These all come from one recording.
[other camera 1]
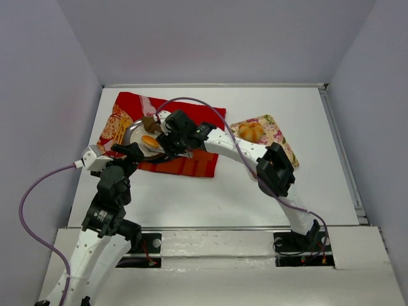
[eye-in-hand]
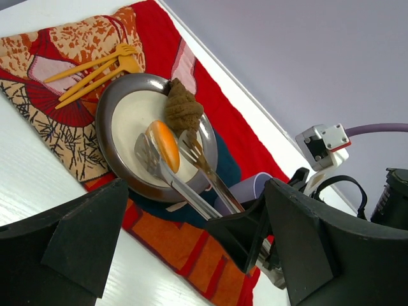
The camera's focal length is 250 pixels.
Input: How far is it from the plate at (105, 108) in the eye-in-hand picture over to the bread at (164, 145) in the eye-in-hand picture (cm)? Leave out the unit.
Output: 9.6
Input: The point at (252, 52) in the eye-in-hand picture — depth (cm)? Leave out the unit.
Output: 62.1
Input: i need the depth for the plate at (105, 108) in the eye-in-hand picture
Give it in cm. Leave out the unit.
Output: 34.8
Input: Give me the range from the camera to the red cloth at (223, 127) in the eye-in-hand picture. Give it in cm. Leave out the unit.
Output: 53.4
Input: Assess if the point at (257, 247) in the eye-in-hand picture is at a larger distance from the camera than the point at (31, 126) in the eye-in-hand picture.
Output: nope
